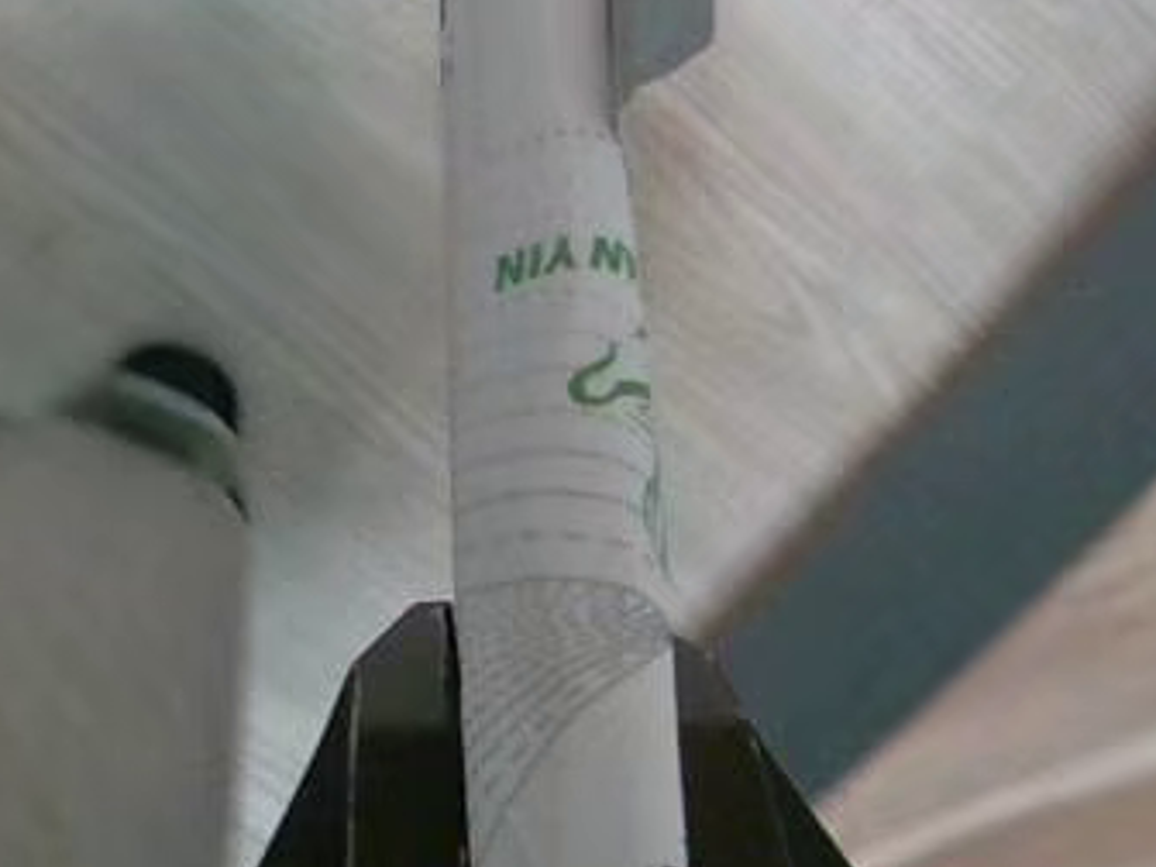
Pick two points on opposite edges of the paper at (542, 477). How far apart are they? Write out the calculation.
Real size ≈ 1.4 cm
Edges: (453, 485), (658, 467)
Size in the image = √((658 − 453)² + (485 − 467)²) = 206 px
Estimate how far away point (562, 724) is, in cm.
7.7
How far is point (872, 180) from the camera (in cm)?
59.7
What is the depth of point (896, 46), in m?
0.59
